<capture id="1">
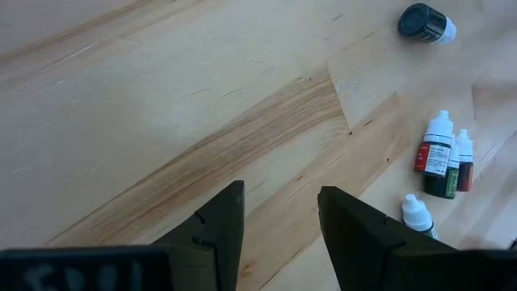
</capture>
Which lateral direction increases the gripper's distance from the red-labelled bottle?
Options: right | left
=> left
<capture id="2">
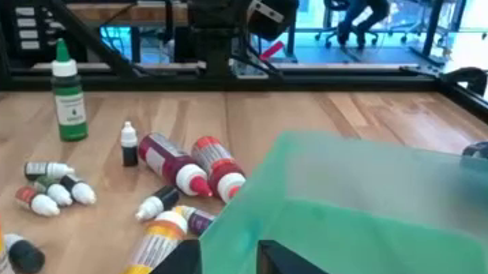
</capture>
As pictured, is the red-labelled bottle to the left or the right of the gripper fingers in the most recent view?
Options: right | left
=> left
